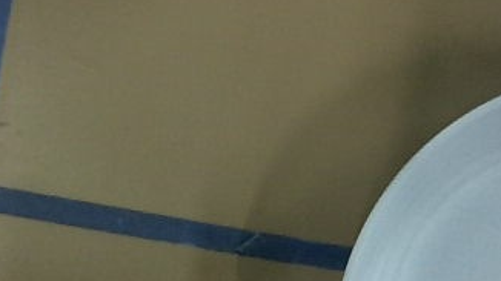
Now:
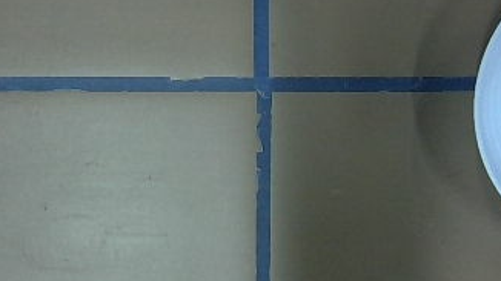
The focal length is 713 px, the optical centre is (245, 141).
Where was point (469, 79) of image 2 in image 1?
[339, 249]
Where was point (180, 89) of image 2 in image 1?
out of view
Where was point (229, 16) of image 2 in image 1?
out of view
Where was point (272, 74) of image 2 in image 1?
out of view
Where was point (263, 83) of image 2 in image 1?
out of view
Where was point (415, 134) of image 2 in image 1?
out of view
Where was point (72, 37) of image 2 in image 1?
out of view
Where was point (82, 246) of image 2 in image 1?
out of view
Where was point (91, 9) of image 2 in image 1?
out of view
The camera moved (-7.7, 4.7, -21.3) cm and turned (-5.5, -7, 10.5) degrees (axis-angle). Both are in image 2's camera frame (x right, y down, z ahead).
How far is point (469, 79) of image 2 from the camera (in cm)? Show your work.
In image 1: (339, 249)
Lens distortion: small
Corrected for the turn = (339, 249) rotated by (5.5, 7, -10.5) degrees = (440, 155)
Disparity in y = 155 − 79 = 76 px
Pixels from centre = 155 − 141 = 14 px
Depth = (focal length × move down − pixels from centre × move ahead) ÷ disparity = (713 × 4.7 − 14 × (-21.3)) ÷ 76 = (3351.1 − (-298.2)) ÷ 76 = 3649.3 ÷ 76 = 48.0 cm
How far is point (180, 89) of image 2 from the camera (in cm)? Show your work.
In image 1: out of view, so can't triangulate
Depth by eye ≈ 48.3 cm
